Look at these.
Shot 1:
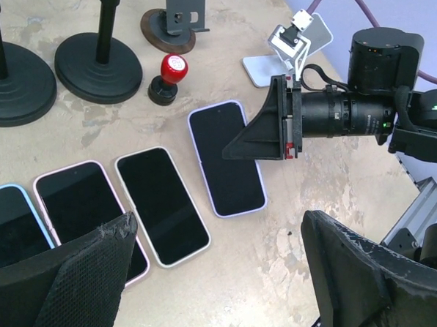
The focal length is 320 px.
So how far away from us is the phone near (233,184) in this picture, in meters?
0.430
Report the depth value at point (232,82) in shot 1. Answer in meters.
0.558
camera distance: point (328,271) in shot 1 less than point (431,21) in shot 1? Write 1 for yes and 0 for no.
1
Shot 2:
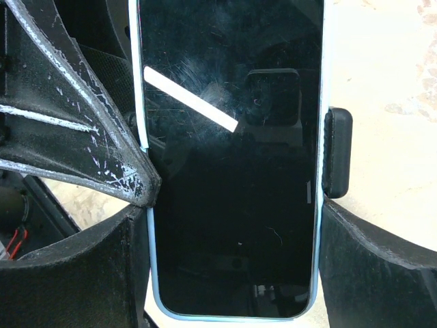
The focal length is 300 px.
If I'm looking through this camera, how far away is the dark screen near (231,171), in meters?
0.118
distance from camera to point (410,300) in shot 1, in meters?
0.062
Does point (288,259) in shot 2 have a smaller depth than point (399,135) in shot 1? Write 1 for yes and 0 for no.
1
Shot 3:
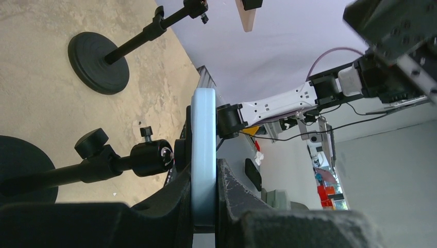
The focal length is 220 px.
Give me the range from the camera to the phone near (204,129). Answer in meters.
0.113
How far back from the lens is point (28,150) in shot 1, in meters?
0.374
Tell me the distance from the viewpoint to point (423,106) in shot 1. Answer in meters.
0.324
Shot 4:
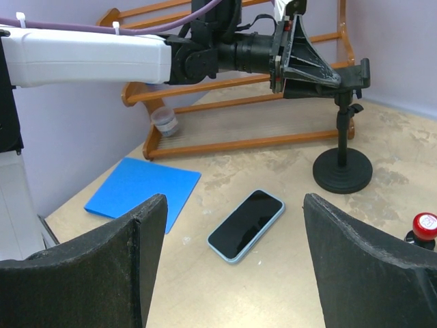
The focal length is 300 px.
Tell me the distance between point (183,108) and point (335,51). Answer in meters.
0.417
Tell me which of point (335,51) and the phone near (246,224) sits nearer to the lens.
phone near (246,224)
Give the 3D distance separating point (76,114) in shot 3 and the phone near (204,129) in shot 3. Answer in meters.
0.305
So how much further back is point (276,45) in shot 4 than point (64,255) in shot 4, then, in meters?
0.338
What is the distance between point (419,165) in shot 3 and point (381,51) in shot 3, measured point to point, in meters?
3.520
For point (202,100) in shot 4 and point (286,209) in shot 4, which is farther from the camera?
point (202,100) in shot 4
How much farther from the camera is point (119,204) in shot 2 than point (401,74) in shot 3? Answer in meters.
0.204
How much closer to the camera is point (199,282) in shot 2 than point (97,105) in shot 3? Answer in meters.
0.244
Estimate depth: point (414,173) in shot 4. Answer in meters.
0.525
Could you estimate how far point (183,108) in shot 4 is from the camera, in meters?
0.841
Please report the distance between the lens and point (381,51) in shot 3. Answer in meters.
0.183
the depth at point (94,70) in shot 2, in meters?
0.127
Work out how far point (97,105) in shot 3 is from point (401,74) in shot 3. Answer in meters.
0.407
